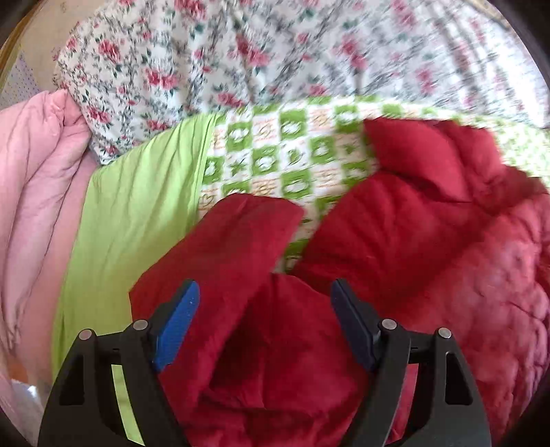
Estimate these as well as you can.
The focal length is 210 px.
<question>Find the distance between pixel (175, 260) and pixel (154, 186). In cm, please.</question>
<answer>Around 18.1 cm.</answer>
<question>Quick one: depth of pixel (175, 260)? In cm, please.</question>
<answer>Around 17.3 cm.</answer>
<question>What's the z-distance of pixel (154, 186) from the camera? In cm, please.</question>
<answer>Around 29.7 cm.</answer>
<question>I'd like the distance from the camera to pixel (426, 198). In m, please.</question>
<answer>Around 0.188 m.</answer>
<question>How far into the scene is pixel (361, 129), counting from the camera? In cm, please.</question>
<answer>Around 26.1 cm.</answer>
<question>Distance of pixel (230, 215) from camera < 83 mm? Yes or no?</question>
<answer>No.</answer>
